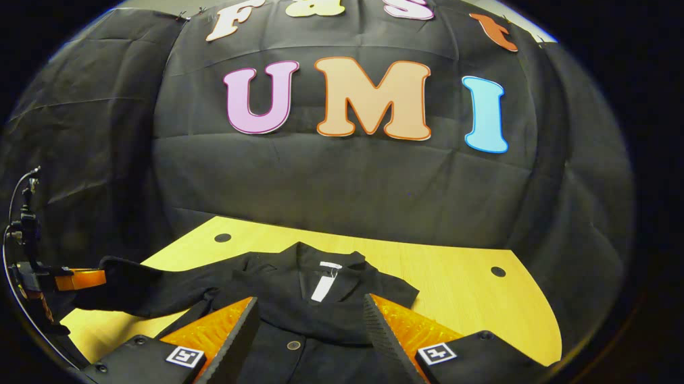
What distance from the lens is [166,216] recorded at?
86.4cm

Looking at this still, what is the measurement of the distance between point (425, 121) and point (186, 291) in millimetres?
818

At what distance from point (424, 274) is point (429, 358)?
51.6cm

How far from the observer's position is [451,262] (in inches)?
22.47

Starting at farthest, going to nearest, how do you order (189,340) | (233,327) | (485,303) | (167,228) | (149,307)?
(167,228) > (485,303) > (149,307) > (233,327) > (189,340)

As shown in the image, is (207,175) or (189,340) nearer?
(189,340)

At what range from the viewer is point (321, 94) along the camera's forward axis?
0.66 m

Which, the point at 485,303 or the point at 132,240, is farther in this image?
the point at 132,240

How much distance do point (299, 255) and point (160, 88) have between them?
112.8cm

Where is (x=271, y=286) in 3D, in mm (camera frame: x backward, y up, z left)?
(-401, -218, 142)

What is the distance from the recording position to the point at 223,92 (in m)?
0.70

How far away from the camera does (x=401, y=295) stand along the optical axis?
39.9 cm

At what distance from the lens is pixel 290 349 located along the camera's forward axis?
10.04 inches

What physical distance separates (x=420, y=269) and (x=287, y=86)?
0.76m

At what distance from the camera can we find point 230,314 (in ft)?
0.32

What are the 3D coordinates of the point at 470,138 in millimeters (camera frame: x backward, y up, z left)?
(-629, 215, -425)

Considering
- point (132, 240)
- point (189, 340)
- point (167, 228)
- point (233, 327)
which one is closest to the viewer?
point (189, 340)

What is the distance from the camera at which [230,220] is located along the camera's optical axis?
0.77m

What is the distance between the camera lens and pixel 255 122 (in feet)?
2.35

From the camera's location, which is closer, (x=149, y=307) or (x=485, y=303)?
(x=149, y=307)

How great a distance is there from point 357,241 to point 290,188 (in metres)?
0.30

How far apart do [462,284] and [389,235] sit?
0.32 meters

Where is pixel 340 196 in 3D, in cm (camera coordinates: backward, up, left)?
(-73.5, -1.3, 0.5)
